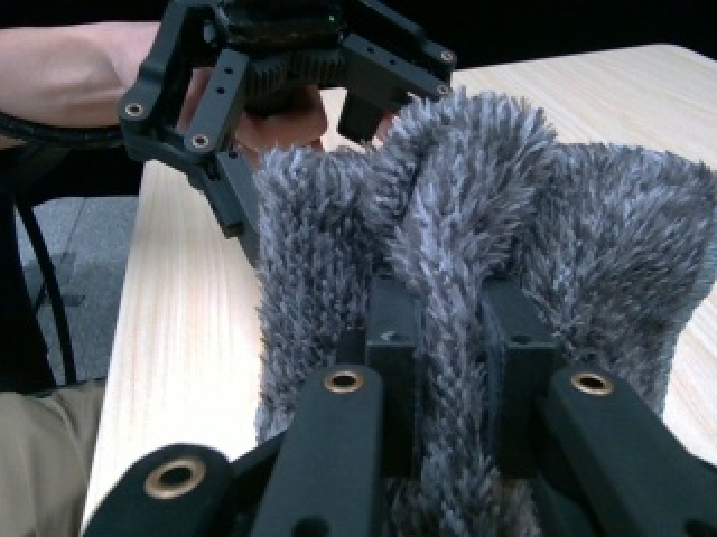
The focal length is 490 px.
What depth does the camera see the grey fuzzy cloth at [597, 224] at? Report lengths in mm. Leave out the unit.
88

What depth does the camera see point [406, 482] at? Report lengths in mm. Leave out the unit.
79

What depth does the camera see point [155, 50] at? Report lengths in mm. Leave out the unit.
173

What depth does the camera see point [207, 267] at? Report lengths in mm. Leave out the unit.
310

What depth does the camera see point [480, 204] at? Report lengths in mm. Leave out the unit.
84

